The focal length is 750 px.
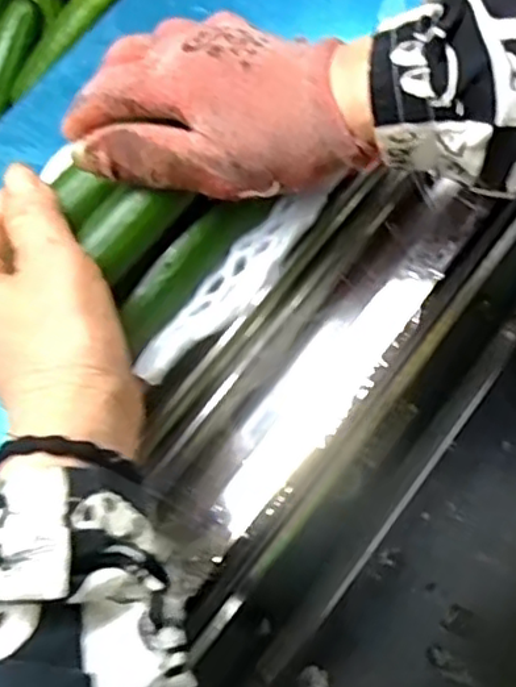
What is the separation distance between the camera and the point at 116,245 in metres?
0.32

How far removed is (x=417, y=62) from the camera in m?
0.28

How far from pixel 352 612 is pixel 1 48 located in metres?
0.50

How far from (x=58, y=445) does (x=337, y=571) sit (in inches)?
6.85

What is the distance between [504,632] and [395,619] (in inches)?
2.08

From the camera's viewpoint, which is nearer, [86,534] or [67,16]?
[86,534]

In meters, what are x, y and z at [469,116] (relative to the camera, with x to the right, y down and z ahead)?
(0.083, -0.089, 0.281)

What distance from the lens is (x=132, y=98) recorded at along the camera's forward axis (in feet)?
1.08

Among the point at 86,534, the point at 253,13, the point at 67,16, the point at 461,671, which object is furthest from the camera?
the point at 67,16

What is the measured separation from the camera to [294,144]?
307mm

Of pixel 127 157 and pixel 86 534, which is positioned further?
pixel 127 157

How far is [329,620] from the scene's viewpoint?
14.77 inches

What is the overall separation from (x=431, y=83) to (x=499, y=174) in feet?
0.15

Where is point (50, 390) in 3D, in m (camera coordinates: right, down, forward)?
(-0.076, 0.016, 0.285)

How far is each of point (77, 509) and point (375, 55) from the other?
0.676 feet

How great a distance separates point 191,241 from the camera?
0.34 m

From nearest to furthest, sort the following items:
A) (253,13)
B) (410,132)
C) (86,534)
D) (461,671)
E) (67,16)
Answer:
(86,534), (410,132), (461,671), (253,13), (67,16)

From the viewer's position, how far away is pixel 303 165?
31.2 centimetres

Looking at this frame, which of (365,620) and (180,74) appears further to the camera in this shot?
(365,620)

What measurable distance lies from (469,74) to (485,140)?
0.03 m

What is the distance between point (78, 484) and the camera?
273mm

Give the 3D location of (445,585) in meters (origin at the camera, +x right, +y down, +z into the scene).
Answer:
(0.093, 0.118, 0.373)

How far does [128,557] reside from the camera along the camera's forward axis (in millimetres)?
270
